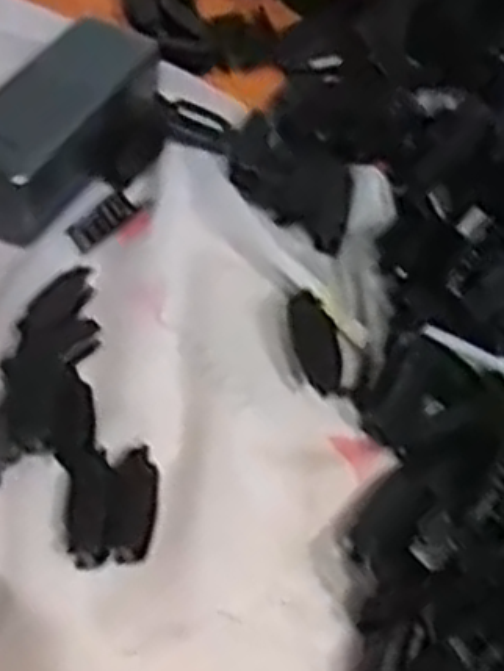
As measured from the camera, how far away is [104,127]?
1.828 ft

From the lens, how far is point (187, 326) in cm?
51.1

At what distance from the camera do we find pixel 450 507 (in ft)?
1.45

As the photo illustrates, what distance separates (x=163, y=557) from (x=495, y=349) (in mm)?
166

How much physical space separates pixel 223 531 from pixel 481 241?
18.5 centimetres

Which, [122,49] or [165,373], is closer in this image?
[165,373]

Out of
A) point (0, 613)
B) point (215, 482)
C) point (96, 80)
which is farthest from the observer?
point (96, 80)

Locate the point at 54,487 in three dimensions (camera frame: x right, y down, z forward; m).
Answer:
(-0.084, 0.064, 0.453)

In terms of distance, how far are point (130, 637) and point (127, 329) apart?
148 millimetres

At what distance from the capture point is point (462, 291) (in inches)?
18.91

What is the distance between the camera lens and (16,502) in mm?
447

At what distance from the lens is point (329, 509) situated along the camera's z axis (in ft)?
1.52

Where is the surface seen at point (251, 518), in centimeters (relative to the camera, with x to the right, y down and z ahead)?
(-0.1, 7.7, 45.6)

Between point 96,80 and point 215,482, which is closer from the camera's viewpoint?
point 215,482

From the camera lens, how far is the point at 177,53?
61.0cm

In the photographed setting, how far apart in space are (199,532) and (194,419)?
0.05m

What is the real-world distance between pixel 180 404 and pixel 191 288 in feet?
0.22

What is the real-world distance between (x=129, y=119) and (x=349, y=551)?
254 millimetres

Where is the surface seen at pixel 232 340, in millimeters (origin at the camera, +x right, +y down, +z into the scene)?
(-10, 2, 509)

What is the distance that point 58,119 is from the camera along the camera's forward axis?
524 mm

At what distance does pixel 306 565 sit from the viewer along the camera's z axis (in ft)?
1.47

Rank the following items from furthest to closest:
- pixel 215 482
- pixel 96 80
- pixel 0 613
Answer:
pixel 96 80 > pixel 215 482 > pixel 0 613

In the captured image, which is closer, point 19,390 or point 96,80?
point 19,390
